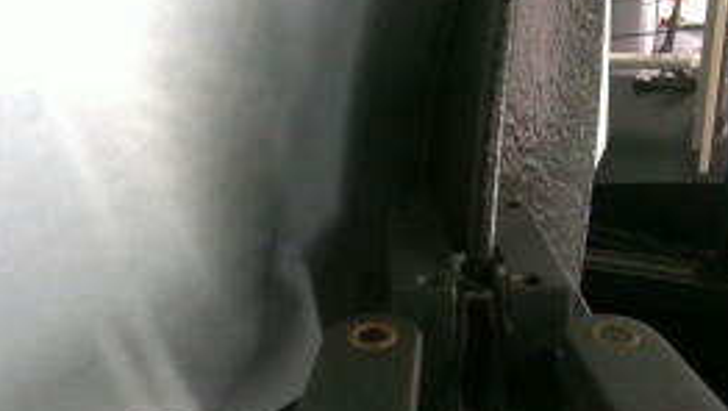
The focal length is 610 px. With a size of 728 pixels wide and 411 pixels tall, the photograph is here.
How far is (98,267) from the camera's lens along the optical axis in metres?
0.073

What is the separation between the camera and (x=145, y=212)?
0.078m

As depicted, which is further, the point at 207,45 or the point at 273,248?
the point at 273,248

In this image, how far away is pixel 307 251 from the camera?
0.115 metres

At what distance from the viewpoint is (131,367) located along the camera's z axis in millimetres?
79

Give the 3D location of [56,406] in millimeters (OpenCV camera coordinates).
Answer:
(-35, 23, 71)

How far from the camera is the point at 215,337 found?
94 mm

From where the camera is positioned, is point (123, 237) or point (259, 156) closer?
point (123, 237)

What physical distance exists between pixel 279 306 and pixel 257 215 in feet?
0.066

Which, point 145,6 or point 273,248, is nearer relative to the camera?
point 145,6

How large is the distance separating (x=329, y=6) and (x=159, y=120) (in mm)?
44

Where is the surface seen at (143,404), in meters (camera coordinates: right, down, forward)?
(-0.029, 0.027, 0.082)

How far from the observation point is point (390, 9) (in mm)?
124

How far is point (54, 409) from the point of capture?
0.231 ft

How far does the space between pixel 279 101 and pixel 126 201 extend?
1.31 inches

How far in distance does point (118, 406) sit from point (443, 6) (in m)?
0.122

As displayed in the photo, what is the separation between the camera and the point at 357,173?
11.4 cm

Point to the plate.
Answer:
[543, 81]
